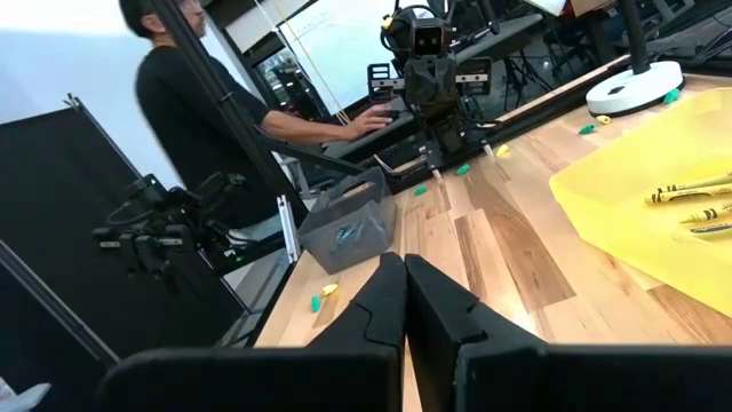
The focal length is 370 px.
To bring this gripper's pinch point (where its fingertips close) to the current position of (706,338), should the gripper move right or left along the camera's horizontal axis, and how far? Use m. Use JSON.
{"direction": "right", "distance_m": 0.200}

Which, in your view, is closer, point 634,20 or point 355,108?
point 634,20

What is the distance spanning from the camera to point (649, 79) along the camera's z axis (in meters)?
0.55

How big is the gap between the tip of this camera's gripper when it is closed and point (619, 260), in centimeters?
29.7

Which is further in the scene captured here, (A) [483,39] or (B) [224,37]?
(B) [224,37]

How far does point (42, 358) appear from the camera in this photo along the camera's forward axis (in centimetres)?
151.4

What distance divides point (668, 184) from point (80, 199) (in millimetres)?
2391

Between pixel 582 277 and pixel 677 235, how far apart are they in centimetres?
8.4

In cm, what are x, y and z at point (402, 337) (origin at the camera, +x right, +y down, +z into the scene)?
(0.5, 2.2, 6.2)

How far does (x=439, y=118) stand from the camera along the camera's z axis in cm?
71.7

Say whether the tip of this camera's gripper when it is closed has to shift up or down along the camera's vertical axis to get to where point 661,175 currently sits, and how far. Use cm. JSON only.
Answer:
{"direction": "up", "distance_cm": 5.0}

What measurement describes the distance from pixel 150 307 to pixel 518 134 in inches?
83.23

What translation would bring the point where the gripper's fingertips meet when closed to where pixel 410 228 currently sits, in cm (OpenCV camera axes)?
(4.8, 1.8, 48.5)

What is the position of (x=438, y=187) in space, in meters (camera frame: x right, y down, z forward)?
(0.121, -0.034, 0.688)

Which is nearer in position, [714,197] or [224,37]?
[714,197]

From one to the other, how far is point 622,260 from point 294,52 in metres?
3.22

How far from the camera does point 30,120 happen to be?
1.86m

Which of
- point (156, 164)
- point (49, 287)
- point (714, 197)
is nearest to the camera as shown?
point (714, 197)

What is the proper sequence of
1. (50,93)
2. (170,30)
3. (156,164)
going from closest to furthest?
1. (170,30)
2. (50,93)
3. (156,164)

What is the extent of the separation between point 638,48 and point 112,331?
2.25m

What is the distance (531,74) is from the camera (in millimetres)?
3379

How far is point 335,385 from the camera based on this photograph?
0.04 metres

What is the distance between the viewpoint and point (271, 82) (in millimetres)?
3653

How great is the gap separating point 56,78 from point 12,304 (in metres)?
1.37

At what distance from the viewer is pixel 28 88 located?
1991mm

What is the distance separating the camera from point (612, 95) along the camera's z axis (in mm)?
562

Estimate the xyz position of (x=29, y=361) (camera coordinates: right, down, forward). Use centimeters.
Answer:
(-138.2, 62.4, 147.6)
